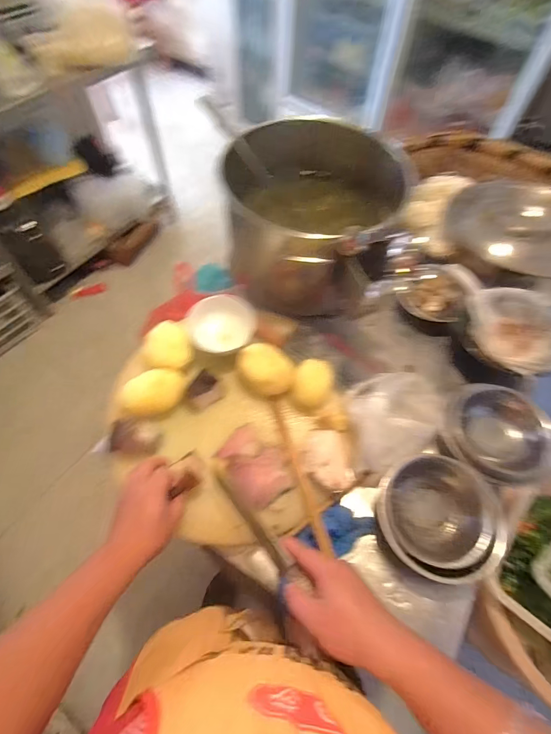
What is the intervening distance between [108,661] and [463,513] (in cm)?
108.9

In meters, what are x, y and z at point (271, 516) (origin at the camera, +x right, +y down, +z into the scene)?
(-0.006, 0.213, 0.505)

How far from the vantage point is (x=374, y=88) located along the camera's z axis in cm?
166.8

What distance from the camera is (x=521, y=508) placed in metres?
0.657

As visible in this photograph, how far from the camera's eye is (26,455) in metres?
1.698

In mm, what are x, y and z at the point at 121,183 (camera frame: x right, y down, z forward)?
(-748, -895, 1719)

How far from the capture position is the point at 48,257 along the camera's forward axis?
1.629 m

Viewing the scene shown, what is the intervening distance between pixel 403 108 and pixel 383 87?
13.6cm

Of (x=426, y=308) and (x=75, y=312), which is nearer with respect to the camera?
(x=426, y=308)

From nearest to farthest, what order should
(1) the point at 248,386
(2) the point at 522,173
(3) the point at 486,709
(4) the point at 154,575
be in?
1. (3) the point at 486,709
2. (1) the point at 248,386
3. (2) the point at 522,173
4. (4) the point at 154,575

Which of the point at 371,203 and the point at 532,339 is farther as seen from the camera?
the point at 371,203

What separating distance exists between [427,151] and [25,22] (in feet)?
5.189

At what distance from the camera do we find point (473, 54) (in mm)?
1418

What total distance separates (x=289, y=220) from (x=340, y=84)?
5.948ft

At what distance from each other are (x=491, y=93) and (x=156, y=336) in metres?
1.733

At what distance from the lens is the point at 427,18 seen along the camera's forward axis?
141.8 cm

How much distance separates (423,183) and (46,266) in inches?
63.52

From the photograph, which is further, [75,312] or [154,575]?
[75,312]

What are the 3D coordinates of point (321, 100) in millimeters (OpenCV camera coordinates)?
(269, -1555, 2062)

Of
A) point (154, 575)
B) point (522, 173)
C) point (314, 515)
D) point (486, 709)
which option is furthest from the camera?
point (154, 575)

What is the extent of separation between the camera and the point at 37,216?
60.41 inches

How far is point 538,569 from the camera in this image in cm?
58.0

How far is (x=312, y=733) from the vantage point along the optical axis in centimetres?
23.1
